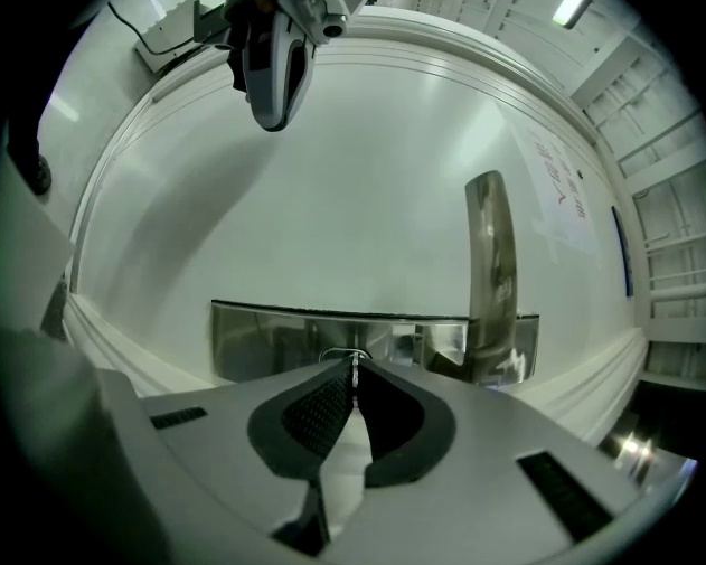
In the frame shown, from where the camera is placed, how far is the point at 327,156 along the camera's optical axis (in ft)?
0.495

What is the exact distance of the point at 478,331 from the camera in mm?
76

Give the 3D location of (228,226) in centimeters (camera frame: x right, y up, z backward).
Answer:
(-12.6, 5.6, -14.5)

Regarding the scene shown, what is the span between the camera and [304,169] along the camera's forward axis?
0.150m

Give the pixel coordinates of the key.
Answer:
[355,360]

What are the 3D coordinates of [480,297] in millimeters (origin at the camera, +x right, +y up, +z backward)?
(67, -8, -77)

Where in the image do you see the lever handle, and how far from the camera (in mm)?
(492, 255), 72 mm

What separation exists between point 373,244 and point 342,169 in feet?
0.277

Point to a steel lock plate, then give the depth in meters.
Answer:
(266, 338), 0.127 meters

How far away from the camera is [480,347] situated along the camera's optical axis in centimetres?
7.3

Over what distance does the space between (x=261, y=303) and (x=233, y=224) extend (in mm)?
87

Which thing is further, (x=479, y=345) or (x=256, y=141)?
(x=256, y=141)

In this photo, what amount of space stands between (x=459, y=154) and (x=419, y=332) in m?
0.204

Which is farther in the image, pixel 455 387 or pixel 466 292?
pixel 466 292

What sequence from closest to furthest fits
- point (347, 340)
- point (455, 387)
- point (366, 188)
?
point (455, 387) → point (347, 340) → point (366, 188)

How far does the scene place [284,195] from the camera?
0.147 metres

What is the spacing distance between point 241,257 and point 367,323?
0.424ft

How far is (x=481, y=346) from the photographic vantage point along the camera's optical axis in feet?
0.237

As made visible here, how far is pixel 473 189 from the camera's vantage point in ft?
0.262

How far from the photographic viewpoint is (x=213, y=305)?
13.6 cm
